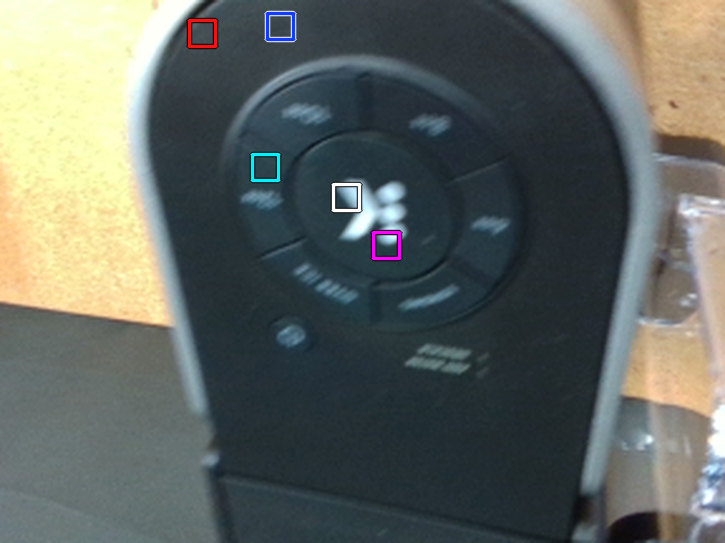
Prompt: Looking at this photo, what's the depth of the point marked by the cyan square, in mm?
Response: Roughly 172 mm

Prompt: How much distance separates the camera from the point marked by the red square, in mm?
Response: Roughly 158 mm

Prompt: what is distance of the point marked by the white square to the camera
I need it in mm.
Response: Roughly 171 mm

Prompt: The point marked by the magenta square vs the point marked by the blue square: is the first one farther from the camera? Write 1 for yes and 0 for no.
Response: 1

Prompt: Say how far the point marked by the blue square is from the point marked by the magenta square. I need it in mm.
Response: Roughly 53 mm

